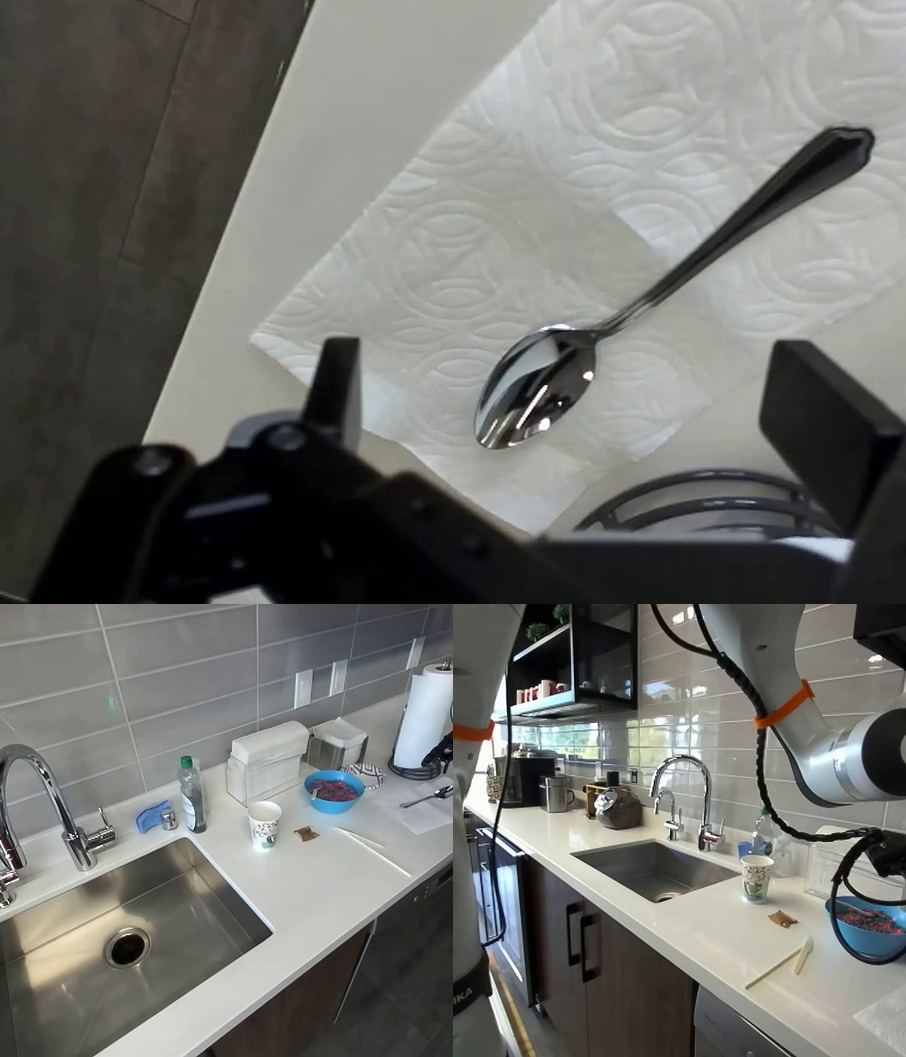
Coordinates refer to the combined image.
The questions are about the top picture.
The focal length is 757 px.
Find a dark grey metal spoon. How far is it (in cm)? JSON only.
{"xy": [540, 387], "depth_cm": 32.8}
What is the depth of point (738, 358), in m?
0.324
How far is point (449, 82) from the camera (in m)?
0.268
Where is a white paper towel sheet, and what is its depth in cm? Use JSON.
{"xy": [465, 242], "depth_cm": 30.1}
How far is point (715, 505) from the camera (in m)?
0.356
